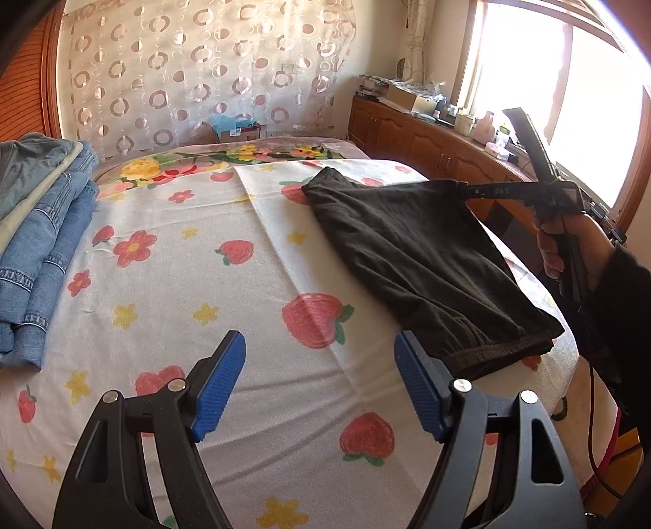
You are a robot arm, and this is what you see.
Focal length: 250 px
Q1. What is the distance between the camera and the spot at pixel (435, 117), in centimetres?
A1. 133.9cm

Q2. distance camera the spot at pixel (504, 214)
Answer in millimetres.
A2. 1141mm

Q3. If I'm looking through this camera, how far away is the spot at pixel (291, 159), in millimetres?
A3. 1032mm

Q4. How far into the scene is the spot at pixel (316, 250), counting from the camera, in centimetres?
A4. 23.2cm

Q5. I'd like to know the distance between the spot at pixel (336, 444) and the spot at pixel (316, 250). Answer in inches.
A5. 6.5in

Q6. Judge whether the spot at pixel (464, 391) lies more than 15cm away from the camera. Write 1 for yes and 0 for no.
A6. 0

